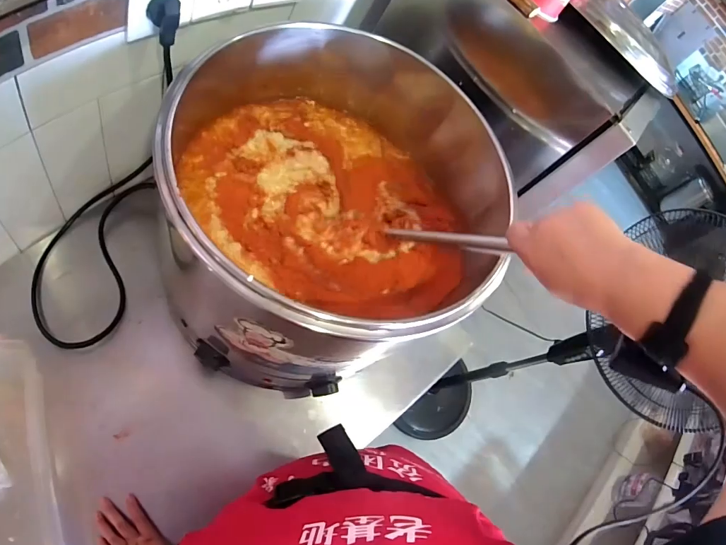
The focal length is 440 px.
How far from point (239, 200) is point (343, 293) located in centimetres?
17.2

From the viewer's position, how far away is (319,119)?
25.62 inches

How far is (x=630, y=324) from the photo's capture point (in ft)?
0.91

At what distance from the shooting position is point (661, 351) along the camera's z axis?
259mm

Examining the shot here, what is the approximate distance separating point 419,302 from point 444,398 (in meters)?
1.21

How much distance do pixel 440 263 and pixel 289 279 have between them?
191 millimetres

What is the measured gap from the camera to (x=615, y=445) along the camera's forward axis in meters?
1.88

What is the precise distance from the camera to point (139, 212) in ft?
2.19

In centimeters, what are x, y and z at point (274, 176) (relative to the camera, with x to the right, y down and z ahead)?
(-11.8, -12.7, 56.0)

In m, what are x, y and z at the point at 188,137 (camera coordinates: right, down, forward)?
(-0.232, -0.179, 0.525)

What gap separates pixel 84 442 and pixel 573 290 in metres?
0.68

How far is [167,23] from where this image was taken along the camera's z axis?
395mm

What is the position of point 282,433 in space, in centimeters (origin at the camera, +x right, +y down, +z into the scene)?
(-12.8, 25.1, 64.2)

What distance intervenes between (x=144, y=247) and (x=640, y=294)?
2.275 feet

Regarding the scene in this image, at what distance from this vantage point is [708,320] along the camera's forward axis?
0.23m

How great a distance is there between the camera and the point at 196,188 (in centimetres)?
50.2

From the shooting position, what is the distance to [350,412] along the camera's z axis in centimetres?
69.9

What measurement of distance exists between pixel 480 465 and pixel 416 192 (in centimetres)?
138.6
